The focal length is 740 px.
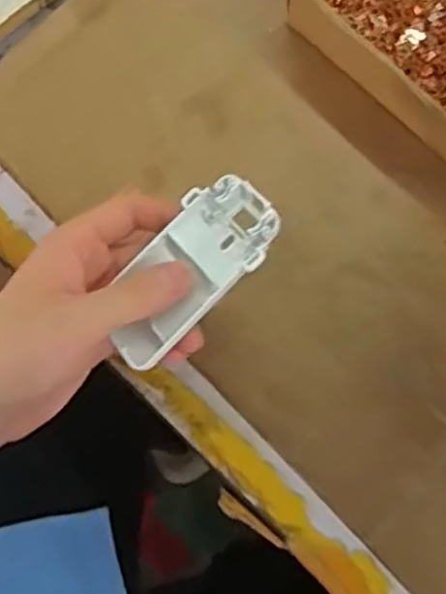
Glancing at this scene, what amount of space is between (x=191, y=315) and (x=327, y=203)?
14.1 cm

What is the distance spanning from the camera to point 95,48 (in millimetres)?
450

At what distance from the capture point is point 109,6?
0.453 m

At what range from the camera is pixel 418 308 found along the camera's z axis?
0.431 m

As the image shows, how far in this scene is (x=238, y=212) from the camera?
0.356 meters

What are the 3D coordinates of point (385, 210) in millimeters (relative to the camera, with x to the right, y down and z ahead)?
(97, -53, 436)

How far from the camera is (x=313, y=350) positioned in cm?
43.3

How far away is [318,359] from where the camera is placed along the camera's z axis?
0.433 meters

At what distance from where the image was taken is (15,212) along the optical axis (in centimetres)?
45.5

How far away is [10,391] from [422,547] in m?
0.232

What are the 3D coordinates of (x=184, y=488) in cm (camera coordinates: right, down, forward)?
(-5.4, 26.8, 111.3)

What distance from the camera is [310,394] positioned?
0.433 metres

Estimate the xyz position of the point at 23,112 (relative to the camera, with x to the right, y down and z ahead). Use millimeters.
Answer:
(-124, -116, 451)

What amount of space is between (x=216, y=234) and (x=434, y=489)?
18.8cm

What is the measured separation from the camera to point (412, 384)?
428 millimetres

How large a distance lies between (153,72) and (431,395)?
0.829ft

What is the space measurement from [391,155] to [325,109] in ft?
0.160
